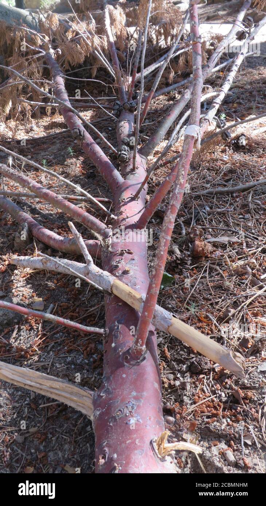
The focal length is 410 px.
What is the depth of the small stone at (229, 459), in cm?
67.3
